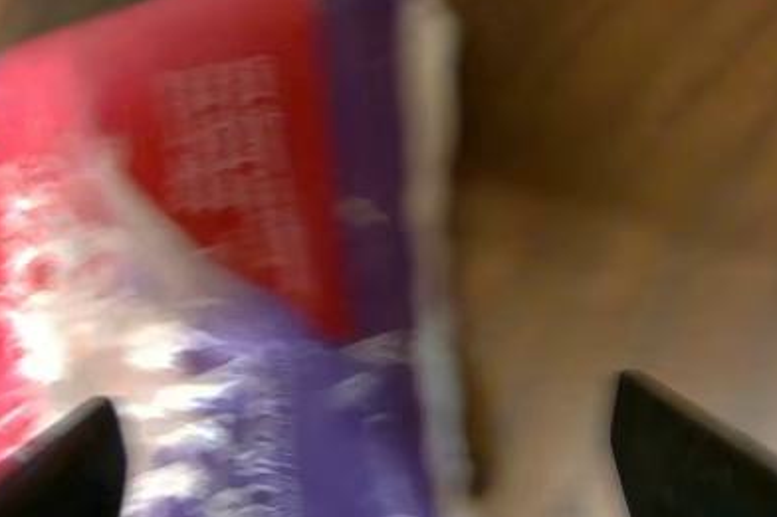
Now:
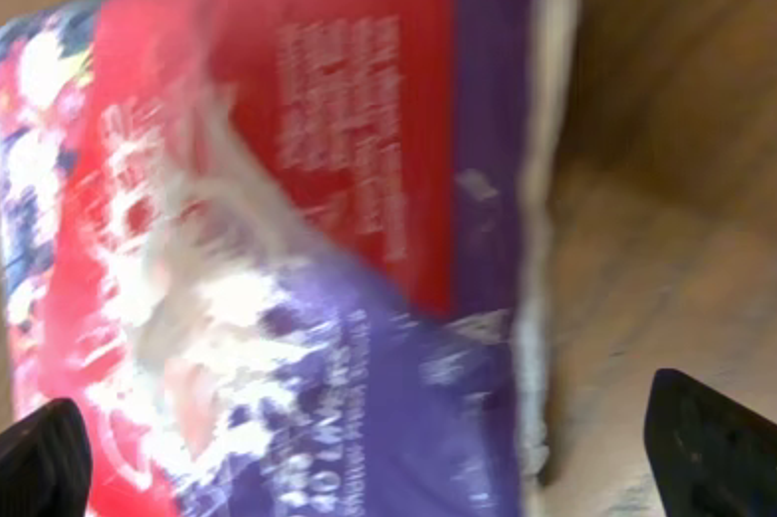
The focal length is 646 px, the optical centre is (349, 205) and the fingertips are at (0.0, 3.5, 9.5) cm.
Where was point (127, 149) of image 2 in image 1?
[22, 206]
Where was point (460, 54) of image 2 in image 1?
[334, 85]
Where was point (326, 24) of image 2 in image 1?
[201, 68]
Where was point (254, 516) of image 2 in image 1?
out of view
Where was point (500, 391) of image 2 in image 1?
[403, 410]
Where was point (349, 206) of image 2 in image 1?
[245, 242]
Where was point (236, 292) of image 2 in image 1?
[147, 337]
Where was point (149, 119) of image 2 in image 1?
[40, 175]
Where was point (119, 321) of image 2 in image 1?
[31, 381]
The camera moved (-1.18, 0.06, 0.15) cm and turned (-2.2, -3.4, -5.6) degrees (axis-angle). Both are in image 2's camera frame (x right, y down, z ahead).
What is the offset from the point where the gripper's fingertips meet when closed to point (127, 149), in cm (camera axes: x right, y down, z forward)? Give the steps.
In image 1: (22, 206)
Lens distortion: small
Corrected for the turn = (22, 206) rotated by (2.2, 3.4, 5.6) degrees = (71, 152)
Parallax in x = 71 - 127 = -56 px
Pixels from centre = 71 - 349 = -278 px
Depth = (focal length * move right - pixels from centre * move ahead) / parallax = (646 * (-1.18) - (-278) * 0.15) / (-56) = (-762.28 - (-41.7)) / (-56) = -720.58 / (-56) = 12.9 cm
Right of the camera = (x - centre x) * depth / focal length = (127 - 349) * 12.9 / 646 = -4.4 cm
Down from the camera = (y - centre y) * depth / focal length = (149 - 205) * 12.9 / 646 = -1.1 cm
From the fingertips = (right, down, depth) - fingertips = (-4.4, -1.1, 12.9) - (0.0, 3.5, 9.5) = (-4.4, -4.6, 3.4) cm
Between the fingers? no
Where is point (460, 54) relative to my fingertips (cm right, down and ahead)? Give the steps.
In image 1: (334, 85)
Lens distortion: small
Corrected for the turn = (334, 85) rotated by (2.2, 3.4, 5.6) degrees = (385, 60)
Parallax in x = 385 - 460 = -75 px
Pixels from centre = 385 - 349 = 36 px
Depth = (focal length * move right - pixels from centre * move ahead) / parallax = (646 * (-1.18) - 36 * 0.15) / (-75) = (-762.28 - 5.4) / (-75) = -767.68 / (-75) = 10.2 cm
Right of the camera = (x - centre x) * depth / focal length = (460 - 349) * 10.2 / 646 = 1.8 cm
Down from the camera = (y - centre y) * depth / focal length = (54 - 205) * 10.2 / 646 = -2.4 cm
From the fingertips = (right, down, depth) - fingertips = (1.8, -2.4, 10.2) - (0.0, 3.5, 9.5) = (1.8, -5.9, 0.7) cm
Between the fingers? no
